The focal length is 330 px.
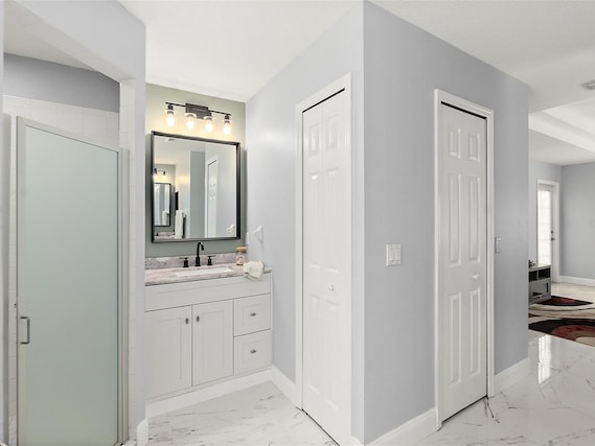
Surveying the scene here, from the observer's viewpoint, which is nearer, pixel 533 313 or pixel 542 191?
pixel 533 313

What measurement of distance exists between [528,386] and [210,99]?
3681 millimetres

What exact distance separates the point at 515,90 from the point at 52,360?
366cm

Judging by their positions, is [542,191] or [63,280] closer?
[63,280]

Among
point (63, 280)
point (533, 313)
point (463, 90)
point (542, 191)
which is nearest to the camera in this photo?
point (63, 280)

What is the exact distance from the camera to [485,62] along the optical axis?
2507 millimetres

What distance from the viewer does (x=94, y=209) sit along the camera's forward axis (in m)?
1.77

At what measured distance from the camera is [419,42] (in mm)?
2056

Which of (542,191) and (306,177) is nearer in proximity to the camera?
(306,177)

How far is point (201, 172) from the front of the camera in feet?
10.1

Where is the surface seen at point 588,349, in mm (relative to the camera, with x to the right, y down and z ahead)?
(2948, 1283, 3426)

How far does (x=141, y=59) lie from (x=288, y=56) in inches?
39.3

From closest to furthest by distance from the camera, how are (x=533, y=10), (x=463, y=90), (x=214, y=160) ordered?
(x=533, y=10)
(x=463, y=90)
(x=214, y=160)

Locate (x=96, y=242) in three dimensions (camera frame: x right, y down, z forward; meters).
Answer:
(-1.09, 0.11, 1.78)

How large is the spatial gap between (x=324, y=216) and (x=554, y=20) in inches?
71.3

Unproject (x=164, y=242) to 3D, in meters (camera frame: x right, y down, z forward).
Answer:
(-1.17, 0.17, 2.91)

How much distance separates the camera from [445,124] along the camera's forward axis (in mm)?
2181

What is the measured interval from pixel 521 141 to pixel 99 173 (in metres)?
3.16

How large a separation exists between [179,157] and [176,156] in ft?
0.09

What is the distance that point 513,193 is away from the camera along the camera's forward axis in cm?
277

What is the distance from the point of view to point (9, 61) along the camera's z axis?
7.73 ft

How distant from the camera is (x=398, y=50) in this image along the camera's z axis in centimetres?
194

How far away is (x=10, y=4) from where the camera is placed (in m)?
1.31
